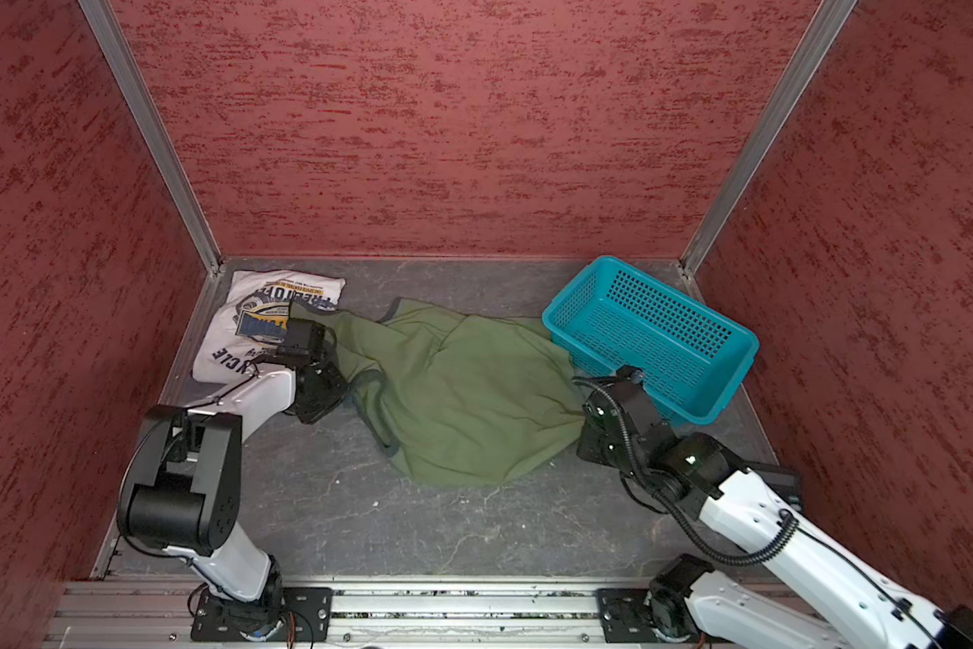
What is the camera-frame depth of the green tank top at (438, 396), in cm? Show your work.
Physical size ≈ 37.3 cm
Opposite edges: (431, 307), (444, 485)
Size in the image = √((444 - 431)² + (485 - 307)²) = 178 px
Focal length ≈ 500 px
Distance from the camera = focal length · physical size / size in the image = 500 · 37.3 / 178 = 104.8 cm
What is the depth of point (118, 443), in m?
0.904
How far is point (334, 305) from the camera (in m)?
1.126
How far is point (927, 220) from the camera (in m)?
0.685
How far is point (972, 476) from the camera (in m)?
0.623
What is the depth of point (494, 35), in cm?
85.8
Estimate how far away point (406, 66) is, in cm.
89.6
